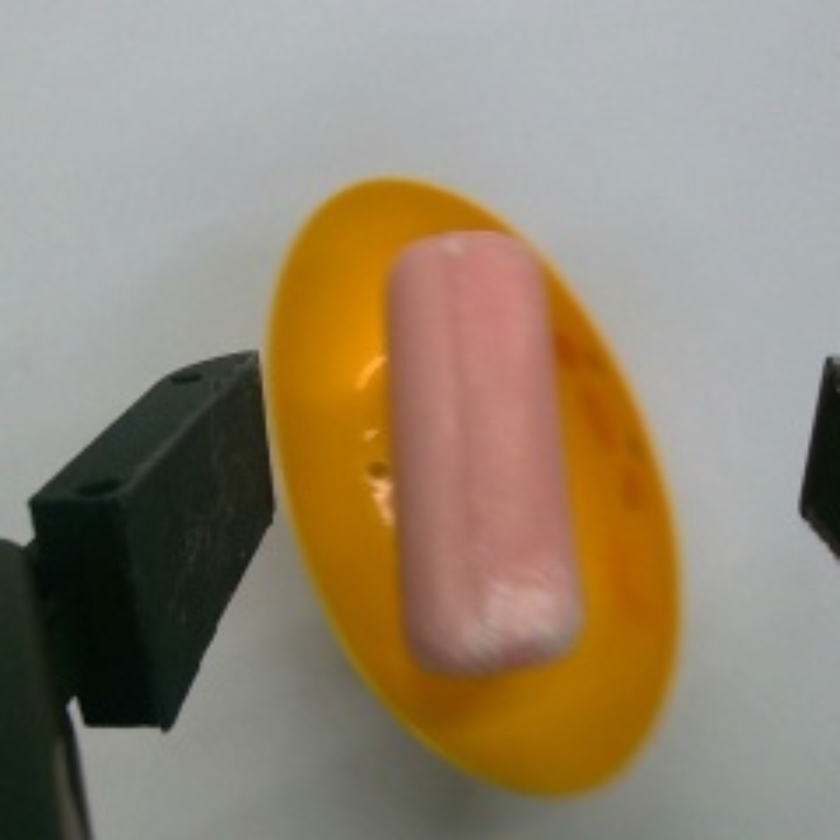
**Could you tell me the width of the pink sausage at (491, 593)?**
1.1 inches.

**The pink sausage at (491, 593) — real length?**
3.0 inches.

